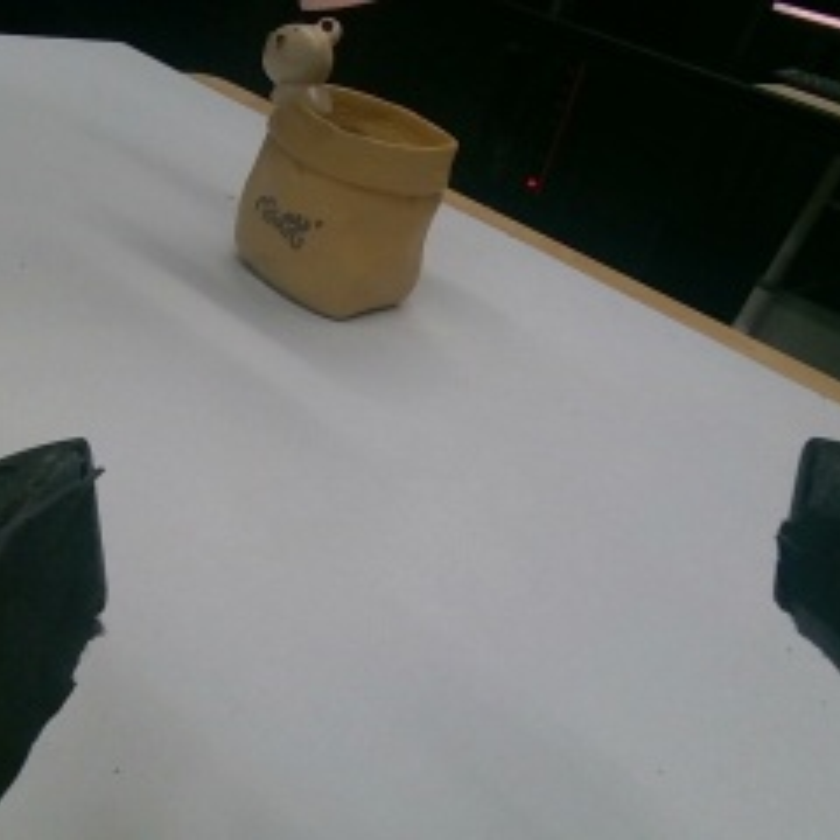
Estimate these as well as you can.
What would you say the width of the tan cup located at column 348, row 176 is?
0.078 m
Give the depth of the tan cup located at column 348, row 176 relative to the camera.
0.289 m
